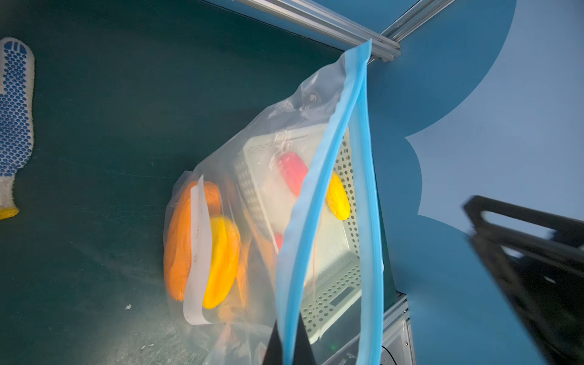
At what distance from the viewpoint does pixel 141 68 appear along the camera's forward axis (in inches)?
11.92

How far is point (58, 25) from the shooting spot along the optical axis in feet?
0.846

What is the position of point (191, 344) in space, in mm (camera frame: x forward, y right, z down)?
(319, -151, 213)

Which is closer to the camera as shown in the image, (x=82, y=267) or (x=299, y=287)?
(x=299, y=287)

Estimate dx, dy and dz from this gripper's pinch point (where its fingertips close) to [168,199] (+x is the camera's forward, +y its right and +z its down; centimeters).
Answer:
(21.7, -18.3, -4.7)

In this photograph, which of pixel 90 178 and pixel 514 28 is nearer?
pixel 90 178

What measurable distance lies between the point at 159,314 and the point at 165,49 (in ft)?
1.240

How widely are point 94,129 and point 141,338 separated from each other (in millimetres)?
276

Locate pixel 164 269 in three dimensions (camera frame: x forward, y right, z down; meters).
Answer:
(0.288, -0.174, 0.094)

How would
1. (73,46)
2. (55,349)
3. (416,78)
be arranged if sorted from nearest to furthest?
1. (55,349)
2. (73,46)
3. (416,78)

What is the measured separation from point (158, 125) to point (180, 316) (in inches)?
10.79

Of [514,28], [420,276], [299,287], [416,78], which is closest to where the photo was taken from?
[299,287]

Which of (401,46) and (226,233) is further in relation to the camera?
(401,46)

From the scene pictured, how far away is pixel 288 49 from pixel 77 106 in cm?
38.5

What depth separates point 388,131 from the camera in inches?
22.76

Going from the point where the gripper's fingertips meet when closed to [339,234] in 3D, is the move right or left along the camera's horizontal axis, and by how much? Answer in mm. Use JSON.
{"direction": "right", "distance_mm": 124}

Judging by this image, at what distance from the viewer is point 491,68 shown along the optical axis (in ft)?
1.335

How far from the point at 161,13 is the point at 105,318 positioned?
0.423 metres

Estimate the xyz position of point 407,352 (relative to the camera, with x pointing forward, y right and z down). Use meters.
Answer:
(0.615, 0.361, 0.437)

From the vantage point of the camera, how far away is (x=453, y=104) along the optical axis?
18.16 inches

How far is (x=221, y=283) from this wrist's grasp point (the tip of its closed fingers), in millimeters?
188

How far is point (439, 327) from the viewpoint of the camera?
0.571m

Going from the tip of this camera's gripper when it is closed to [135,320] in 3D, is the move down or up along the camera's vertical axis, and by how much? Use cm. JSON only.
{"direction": "down", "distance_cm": 10.9}

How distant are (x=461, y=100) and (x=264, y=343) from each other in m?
0.599

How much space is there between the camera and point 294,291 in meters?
0.079

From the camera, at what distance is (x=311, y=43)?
49.1 cm

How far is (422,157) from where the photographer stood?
0.527 metres
